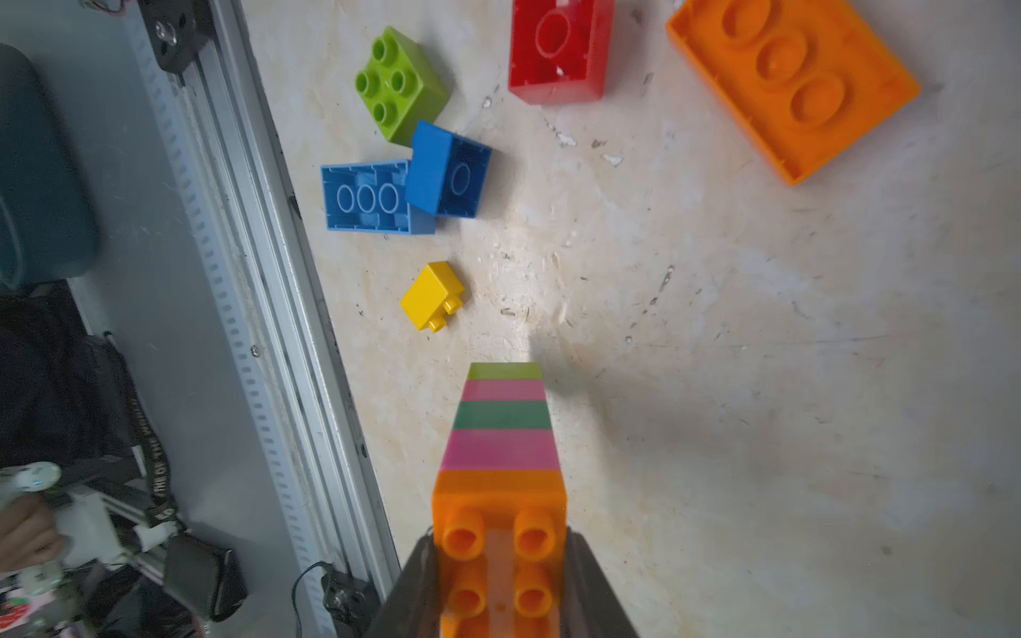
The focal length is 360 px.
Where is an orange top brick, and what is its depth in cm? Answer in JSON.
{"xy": [795, 63], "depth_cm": 10.7}
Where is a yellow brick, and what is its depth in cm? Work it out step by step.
Location: (431, 300)
Edge pixels: (412, 322), (453, 274)
Apparent size = sqrt((453 - 412)^2 + (322 - 274)^2) = 63 px
Actual size ≈ 3.5 cm
Distance from the camera = focal length * actual size / apparent size = 360 * 3.5 / 63 = 20.0 cm
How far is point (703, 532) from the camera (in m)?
0.162
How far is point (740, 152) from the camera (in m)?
0.126
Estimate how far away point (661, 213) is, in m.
0.142
